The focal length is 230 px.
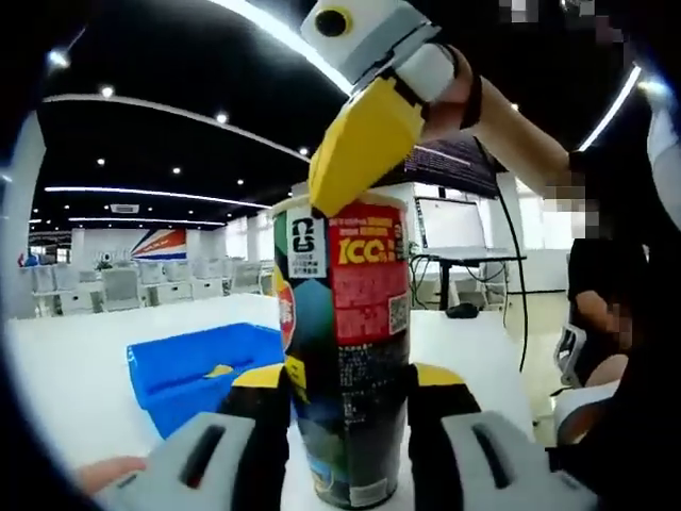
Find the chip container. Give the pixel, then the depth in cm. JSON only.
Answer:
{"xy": [351, 319], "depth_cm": 7.5}

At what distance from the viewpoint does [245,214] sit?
19.247ft

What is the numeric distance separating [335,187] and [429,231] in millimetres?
825

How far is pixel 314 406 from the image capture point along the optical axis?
0.08 meters

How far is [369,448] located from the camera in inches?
2.91

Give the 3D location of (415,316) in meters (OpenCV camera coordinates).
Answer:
(0.196, 0.168, 0.620)

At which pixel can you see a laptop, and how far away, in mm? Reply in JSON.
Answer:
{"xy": [452, 229], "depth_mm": 842}

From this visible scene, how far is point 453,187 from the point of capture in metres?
0.79

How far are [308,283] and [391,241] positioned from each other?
33 millimetres

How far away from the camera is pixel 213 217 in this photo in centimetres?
561.3

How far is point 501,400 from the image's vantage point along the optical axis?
0.602 feet

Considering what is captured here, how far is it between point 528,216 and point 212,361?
5.11 meters

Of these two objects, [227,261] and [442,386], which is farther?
[227,261]

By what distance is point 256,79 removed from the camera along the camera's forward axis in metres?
1.73

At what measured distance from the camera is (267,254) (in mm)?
5762

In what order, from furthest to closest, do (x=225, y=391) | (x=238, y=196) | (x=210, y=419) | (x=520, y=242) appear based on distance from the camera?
(x=238, y=196), (x=520, y=242), (x=225, y=391), (x=210, y=419)

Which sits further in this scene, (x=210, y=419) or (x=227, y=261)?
(x=227, y=261)

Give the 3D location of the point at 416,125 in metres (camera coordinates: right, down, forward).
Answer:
(0.024, -0.047, 0.067)

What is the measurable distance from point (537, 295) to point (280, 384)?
5009 millimetres
